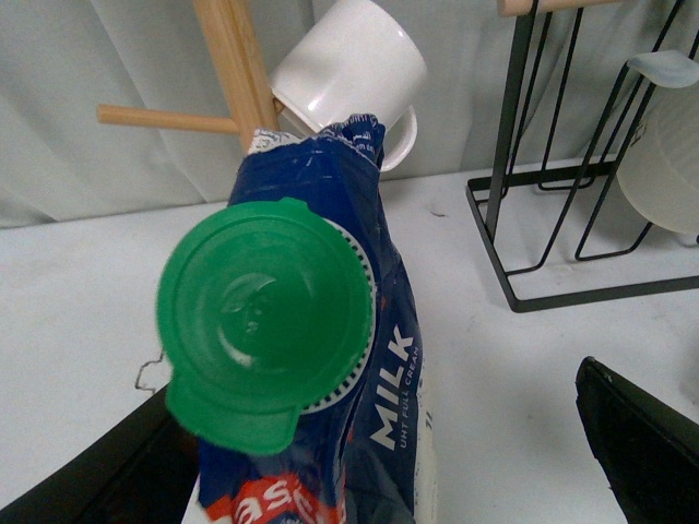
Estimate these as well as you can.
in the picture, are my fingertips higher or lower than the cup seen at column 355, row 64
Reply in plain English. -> The fingertips are lower in the picture.
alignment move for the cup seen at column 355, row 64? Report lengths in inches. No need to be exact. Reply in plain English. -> The lateral and vertical move bringing the gripper in line with the cup seen at column 355, row 64 is 0 inches left and 2 inches up.
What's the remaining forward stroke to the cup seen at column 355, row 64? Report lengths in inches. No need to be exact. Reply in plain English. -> Along the gripper's pointing direction, the cup seen at column 355, row 64 lies ahead of the fingertips by 6 inches.
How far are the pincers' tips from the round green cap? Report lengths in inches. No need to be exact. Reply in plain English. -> The distance from the fingertips to the round green cap is 2 inches.
